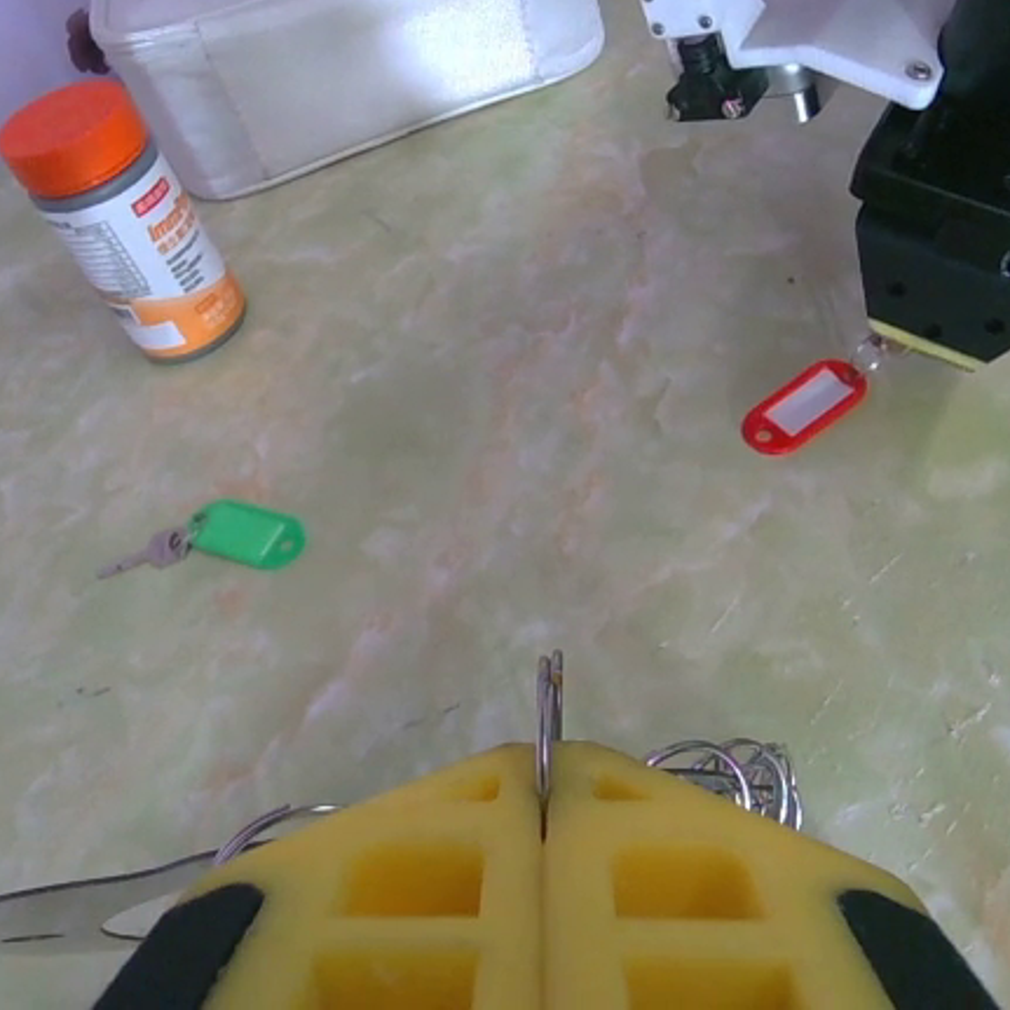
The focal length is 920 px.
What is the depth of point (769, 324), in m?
0.35
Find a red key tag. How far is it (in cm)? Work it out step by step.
Location: (828, 390)
Endpoints: (750, 447), (858, 369)
Size in pixels = √((858 - 750)² + (447 - 369)²) = 133 px
Actual size ≈ 4.8 cm
Depth = focal length × actual size / size in pixels = 920 × 4.8 / 133 = 33.2 cm
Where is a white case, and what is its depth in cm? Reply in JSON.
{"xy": [287, 26], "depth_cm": 43.7}
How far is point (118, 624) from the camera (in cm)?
31.9
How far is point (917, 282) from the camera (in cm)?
24.3
